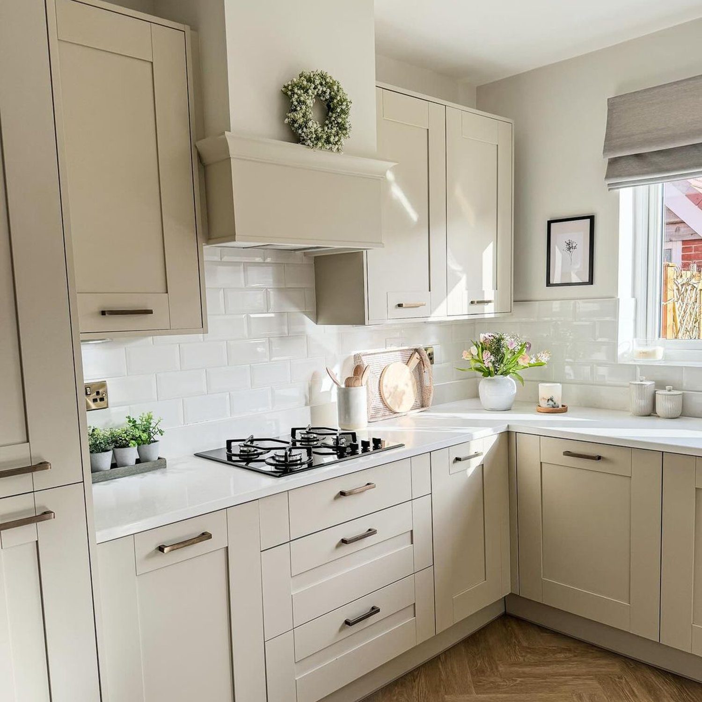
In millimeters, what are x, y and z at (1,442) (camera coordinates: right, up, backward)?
(-756, -197, -1408)

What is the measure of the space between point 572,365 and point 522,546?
953 mm

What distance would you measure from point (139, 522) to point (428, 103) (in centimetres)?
208

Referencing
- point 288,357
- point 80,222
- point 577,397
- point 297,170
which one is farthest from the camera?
point 577,397

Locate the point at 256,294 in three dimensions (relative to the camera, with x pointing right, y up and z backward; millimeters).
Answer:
(-377, 226, -2605)

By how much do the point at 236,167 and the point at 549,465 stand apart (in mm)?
1745

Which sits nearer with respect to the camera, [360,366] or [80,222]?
[80,222]

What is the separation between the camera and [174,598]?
178 centimetres

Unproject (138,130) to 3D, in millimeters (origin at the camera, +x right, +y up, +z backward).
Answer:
(-632, 656, -1939)

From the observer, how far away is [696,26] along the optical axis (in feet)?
9.01

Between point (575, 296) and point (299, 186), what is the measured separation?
1.69 meters

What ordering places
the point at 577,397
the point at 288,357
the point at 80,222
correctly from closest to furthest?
the point at 80,222 → the point at 288,357 → the point at 577,397

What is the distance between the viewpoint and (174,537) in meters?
1.76

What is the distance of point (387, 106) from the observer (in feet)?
8.64

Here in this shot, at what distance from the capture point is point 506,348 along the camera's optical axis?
319 cm

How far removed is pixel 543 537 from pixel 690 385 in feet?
3.13

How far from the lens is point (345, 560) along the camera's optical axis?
2.22 metres

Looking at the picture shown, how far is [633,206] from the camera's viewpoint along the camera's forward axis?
312 cm

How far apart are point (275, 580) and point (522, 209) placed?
7.56 feet

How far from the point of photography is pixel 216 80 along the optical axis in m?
2.03

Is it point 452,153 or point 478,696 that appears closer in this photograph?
point 478,696

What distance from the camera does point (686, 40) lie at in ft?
9.12
